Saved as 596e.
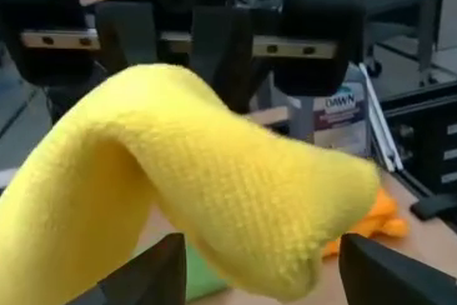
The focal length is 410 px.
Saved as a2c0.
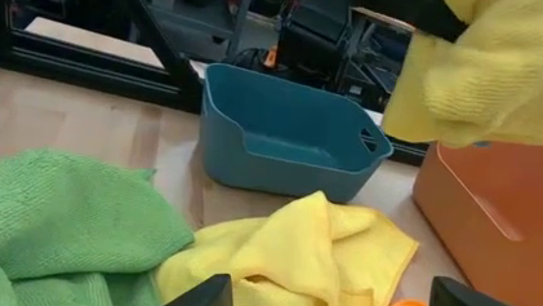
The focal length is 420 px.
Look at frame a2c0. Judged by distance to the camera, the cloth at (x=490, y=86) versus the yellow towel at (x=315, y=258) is closer.
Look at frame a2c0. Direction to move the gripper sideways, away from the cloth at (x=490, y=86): left.
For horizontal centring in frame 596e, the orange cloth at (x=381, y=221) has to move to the left.
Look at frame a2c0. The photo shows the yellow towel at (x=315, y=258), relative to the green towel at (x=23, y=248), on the right.
